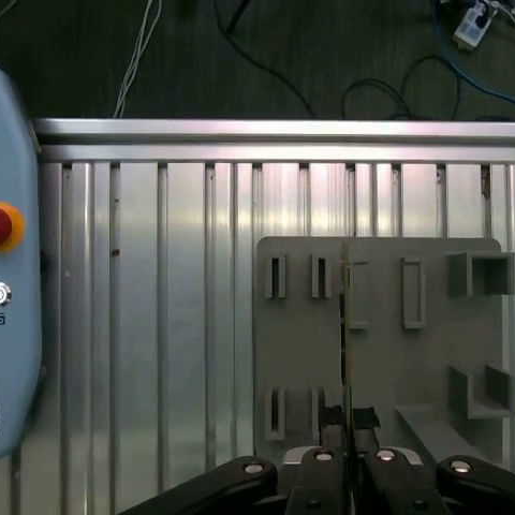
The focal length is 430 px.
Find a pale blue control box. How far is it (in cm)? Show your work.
Pixel: (5, 323)
Opposite edges: (9, 81), (9, 454)
Size in the image = 454 - 81 = 373 px
Physical size ~ 27.9 cm
Depth = focal length * physical size / size in the image = 430 * 27.9 / 373 = 32.2 cm
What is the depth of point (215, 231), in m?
0.359
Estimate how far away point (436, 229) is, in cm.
36.7
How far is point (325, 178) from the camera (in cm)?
36.5
